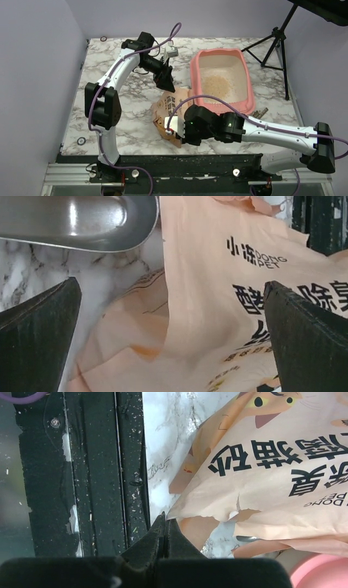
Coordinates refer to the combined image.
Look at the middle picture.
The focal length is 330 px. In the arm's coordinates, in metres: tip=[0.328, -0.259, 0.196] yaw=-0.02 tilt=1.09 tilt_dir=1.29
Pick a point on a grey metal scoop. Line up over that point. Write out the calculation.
Grey metal scoop: pixel (69, 208)
Where the gripper would land: (168, 290)
Gap right in the picture ≈ -0.030 m
Gap up in the picture ≈ 0.079 m
Picture right, in the arm's axes = (cos(yaw), sin(yaw)) = (cos(-0.02), sin(-0.02)) = (1.000, -0.020)
Picture up, in the arm's axes = (-sin(yaw), cos(yaw)) = (0.020, 1.000)
Move = gap right · picture right + gap up · picture up = -0.030 · (1.000, -0.020) + 0.079 · (0.020, 1.000) = (-0.028, 0.080) m
Goal = tip + move = (0.328, -0.259) + (-0.028, 0.080) = (0.300, -0.179) m
Distance to move = √((-0.028)² + 0.080²) = 0.085 m
Lined up before moving (within 0.02 m)? 0.085 ≥ 0.02, so no
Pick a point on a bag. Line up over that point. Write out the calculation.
Bag: pixel (224, 320)
Where the gripper would land: (168, 290)
Gap right in the picture ≈ 0.031 m
Gap up in the picture ≈ -0.014 m
Picture right, in the arm's axes = (cos(yaw), sin(yaw)) = (cos(-0.02), sin(-0.02)) = (1.000, -0.020)
Picture up, in the arm's axes = (-sin(yaw), cos(yaw)) = (0.020, 1.000)
Move = gap right · picture right + gap up · picture up = 0.031 · (1.000, -0.020) + (-0.014) · (0.020, 1.000) = (0.031, -0.015) m
Goal = tip + move = (0.328, -0.259) + (0.031, -0.015) = (0.359, -0.274) m
Distance to move = √(0.031² + (-0.015)²) = 0.034 m
Lined up before moving (within 0.02 m)? 0.034 ≥ 0.02, so no
